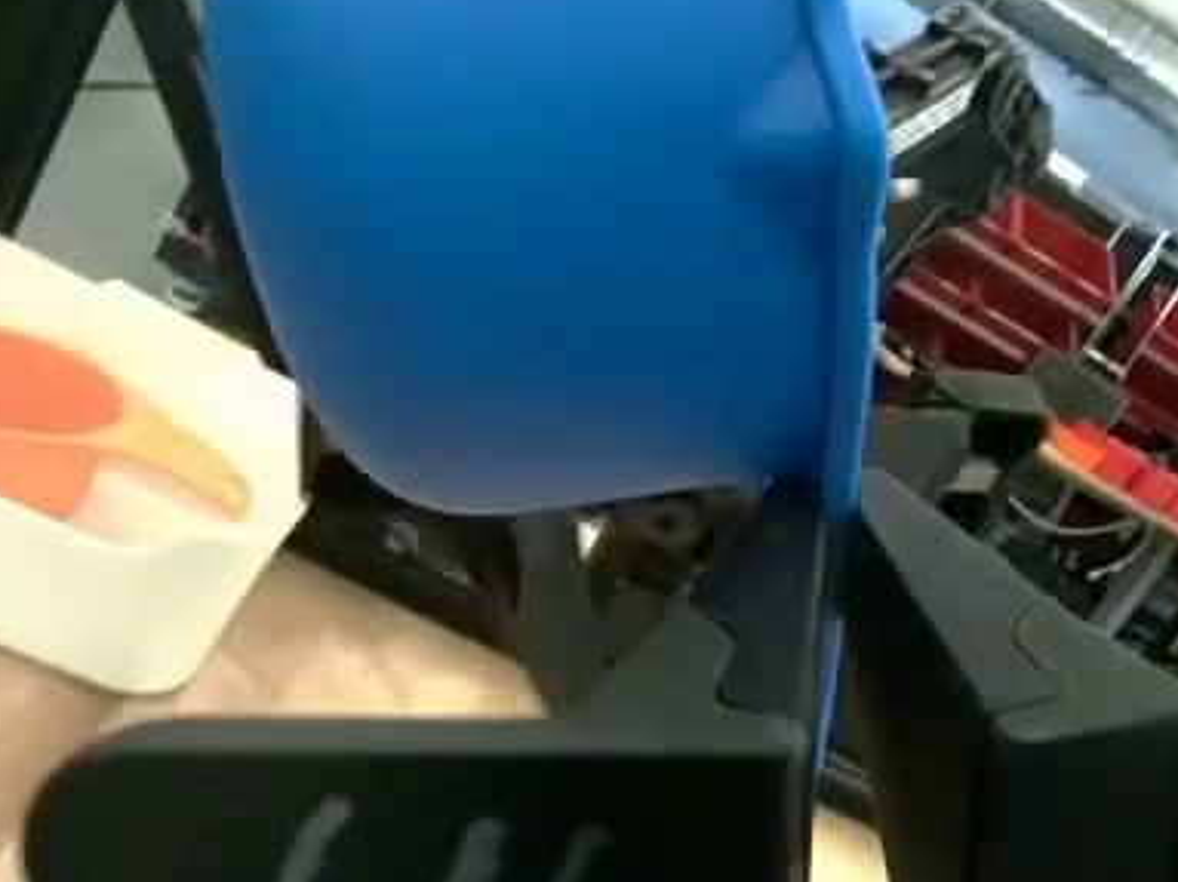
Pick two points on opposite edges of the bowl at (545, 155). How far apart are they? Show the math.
Actual size ≈ 6.1 cm
Edge pixels: (222, 150), (884, 150)
Size in the image = 884 - 222 = 662 px
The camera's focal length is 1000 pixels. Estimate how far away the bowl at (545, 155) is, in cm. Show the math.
Depth = focal length × actual size / size in the image = 1000 × 6.1 / 662 = 9.2 cm
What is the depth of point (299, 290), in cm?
9.6
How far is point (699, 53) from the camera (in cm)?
8.4
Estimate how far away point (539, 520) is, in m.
0.198
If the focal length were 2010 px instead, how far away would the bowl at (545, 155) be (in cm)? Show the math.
Depth = focal length × actual size / size in the image = 2010 × 6.1 / 662 = 18.5 cm
